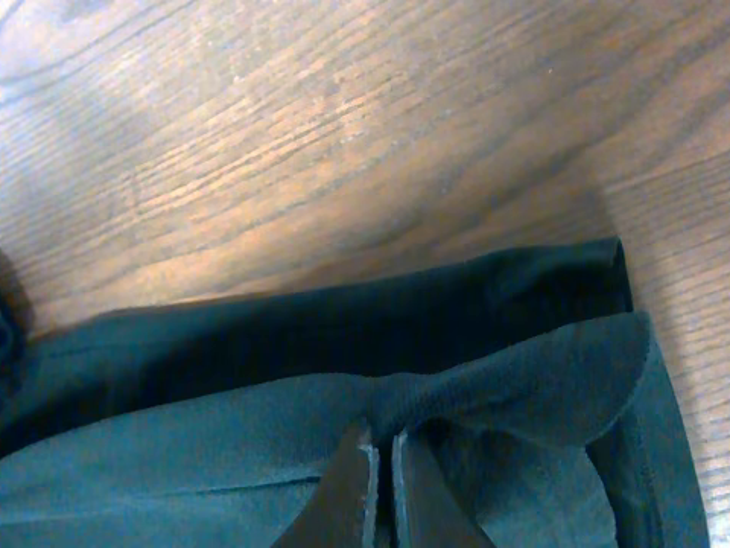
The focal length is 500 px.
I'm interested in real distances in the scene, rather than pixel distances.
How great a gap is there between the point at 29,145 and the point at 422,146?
0.287 metres

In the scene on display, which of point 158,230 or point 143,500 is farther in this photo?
point 158,230

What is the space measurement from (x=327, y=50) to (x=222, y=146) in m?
0.079

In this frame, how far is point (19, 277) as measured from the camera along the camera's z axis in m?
0.347

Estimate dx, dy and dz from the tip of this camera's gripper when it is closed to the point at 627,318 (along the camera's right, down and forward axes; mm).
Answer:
(94, -18, 85)

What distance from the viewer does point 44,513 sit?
0.967 feet

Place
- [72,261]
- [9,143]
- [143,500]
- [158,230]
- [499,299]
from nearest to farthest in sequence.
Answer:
[499,299], [143,500], [158,230], [72,261], [9,143]

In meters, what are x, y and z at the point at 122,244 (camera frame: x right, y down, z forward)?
(-0.149, -0.018, 0.310)

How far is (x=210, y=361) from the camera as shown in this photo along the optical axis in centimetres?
27.6

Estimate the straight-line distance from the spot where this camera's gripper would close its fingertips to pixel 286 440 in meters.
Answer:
0.150

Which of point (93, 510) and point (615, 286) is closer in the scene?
point (615, 286)

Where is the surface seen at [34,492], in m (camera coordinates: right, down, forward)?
(-0.192, 0.127, 0.294)

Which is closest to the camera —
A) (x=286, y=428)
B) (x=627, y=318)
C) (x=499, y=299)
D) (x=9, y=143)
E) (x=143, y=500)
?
(x=627, y=318)

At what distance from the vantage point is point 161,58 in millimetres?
306

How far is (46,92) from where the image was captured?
34.7cm

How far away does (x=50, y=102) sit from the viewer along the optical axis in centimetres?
34.5

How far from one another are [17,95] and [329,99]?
25.4cm

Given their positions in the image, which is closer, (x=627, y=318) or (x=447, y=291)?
(x=627, y=318)

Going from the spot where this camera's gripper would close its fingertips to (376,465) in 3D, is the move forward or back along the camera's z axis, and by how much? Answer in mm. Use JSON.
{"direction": "back", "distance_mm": 21}

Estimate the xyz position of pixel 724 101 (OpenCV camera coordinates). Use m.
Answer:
(0.142, -0.068, 0.186)

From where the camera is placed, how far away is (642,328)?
6.98 inches

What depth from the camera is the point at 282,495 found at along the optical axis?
0.795ft

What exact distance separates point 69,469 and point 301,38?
271 millimetres

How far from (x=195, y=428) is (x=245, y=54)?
0.675 ft

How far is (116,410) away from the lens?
11.85 inches

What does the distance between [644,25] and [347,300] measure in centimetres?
17.7

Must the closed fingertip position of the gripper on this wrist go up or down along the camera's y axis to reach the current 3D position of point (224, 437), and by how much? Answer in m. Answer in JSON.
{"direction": "down", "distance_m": 0.047}
